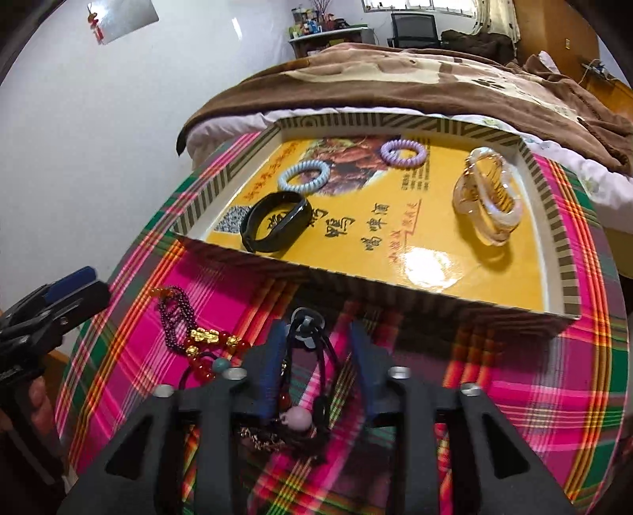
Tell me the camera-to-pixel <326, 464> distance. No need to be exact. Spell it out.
Ten centimetres.
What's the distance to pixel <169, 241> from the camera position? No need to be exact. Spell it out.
Twenty-five centimetres.
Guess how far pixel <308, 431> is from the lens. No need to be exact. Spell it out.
Eleven centimetres.
